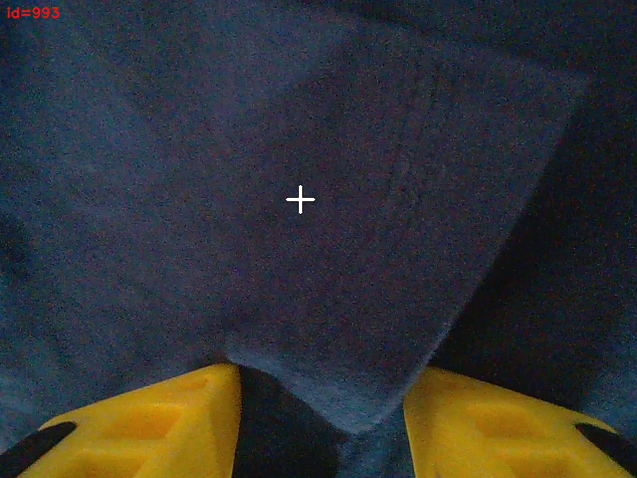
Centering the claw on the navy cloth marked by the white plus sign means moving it 0.5 cm to the left and 4.4 cm up.
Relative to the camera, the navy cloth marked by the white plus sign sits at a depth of 7.9 cm.
